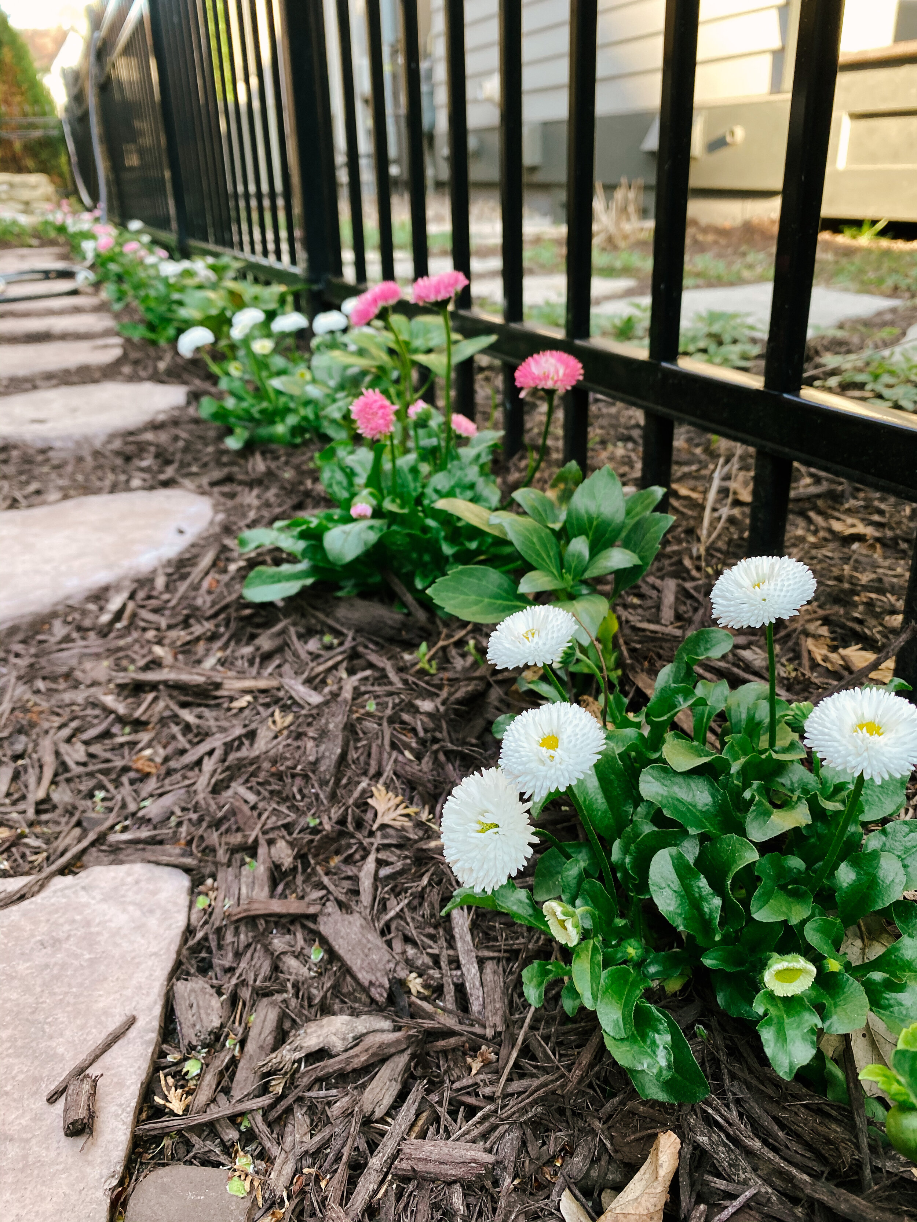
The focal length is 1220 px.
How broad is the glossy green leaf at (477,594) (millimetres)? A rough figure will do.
29 mm
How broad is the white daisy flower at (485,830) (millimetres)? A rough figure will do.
45 mm
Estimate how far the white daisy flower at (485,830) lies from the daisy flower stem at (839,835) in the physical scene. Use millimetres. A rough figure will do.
130 mm
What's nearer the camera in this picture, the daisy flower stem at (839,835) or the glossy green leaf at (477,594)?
The daisy flower stem
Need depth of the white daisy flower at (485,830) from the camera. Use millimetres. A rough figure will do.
452 mm
